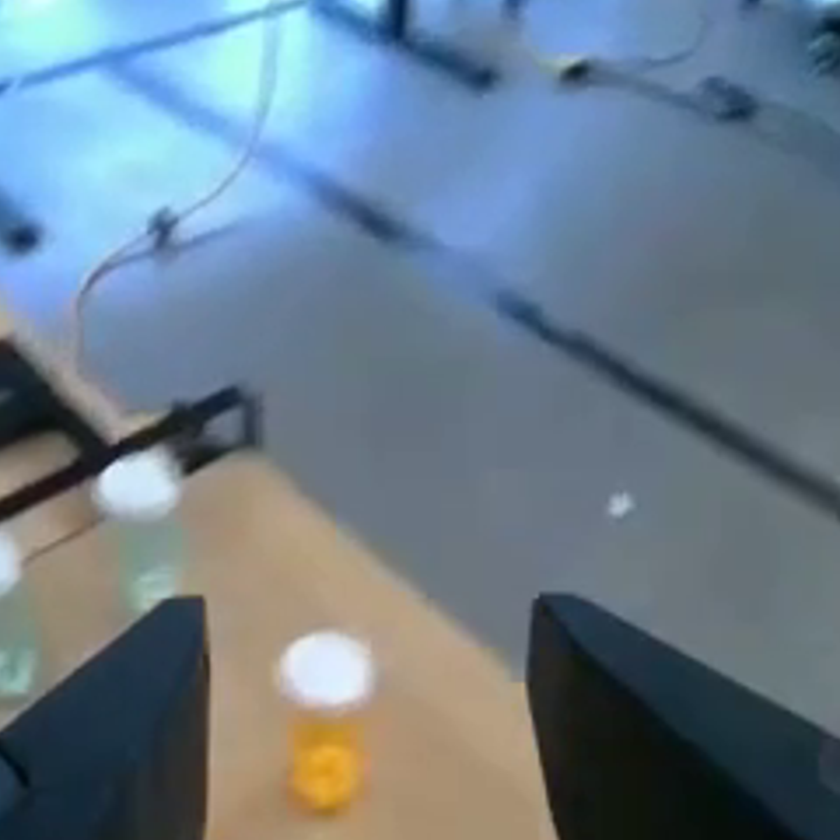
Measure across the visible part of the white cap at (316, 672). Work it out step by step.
True size: about 2.7 cm
Edges: (278, 672), (372, 672)
Apparent size = 372 - 278 = 94 px
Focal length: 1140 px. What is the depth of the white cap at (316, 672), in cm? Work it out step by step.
Depth = focal length * true size / apparent size = 1140 * 2.7 / 94 = 32.7 cm
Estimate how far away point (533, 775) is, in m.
0.37
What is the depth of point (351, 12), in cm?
351.4
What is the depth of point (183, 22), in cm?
349.7
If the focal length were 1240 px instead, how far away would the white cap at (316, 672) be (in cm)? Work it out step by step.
Depth = focal length * true size / apparent size = 1240 * 2.7 / 94 = 35.6 cm
